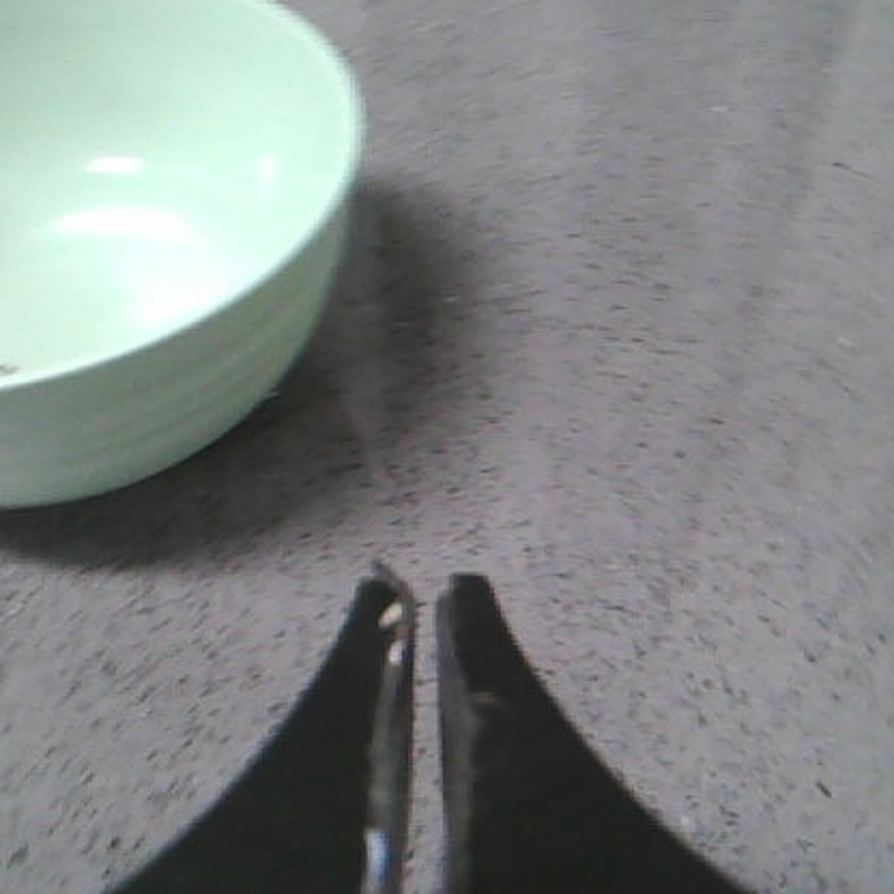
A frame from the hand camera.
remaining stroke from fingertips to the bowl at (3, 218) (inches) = 10.4
